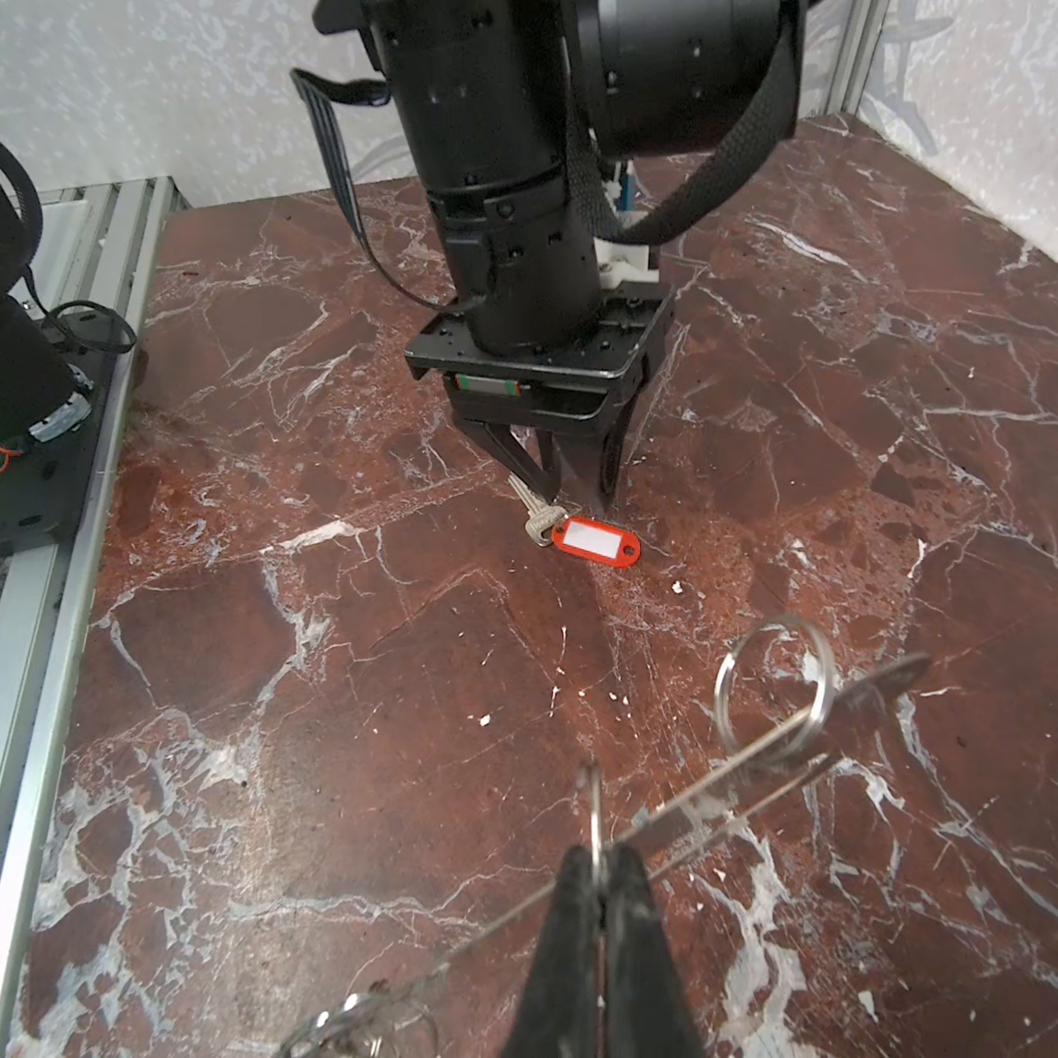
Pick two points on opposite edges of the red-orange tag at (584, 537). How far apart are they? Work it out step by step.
True span ≈ 4.8 cm
Edges: (554, 528), (639, 555)
Span in the image = sqrt((639 - 554)^2 + (555 - 528)^2) = 89 px
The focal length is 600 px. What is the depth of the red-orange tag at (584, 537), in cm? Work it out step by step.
Depth = focal length * true span / span in the image = 600 * 4.8 / 89 = 32.4 cm
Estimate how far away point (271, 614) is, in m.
0.301
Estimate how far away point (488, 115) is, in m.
0.175
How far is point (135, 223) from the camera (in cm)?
52.1
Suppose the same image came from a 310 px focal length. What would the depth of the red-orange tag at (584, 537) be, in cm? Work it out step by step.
Depth = focal length * true span / span in the image = 310 * 4.8 / 89 = 16.7 cm
